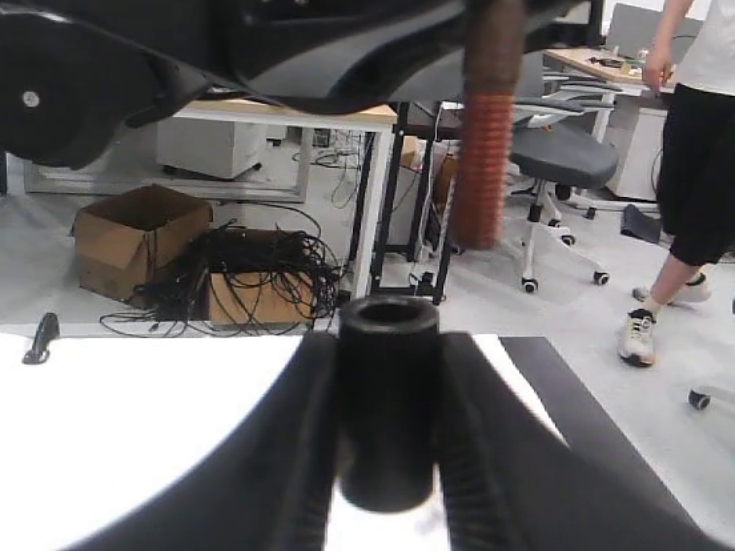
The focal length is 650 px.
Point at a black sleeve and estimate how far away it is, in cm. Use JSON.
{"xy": [386, 418], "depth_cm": 10.6}
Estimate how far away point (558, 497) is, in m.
0.069
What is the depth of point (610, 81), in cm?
335.9
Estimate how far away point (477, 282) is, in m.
2.603
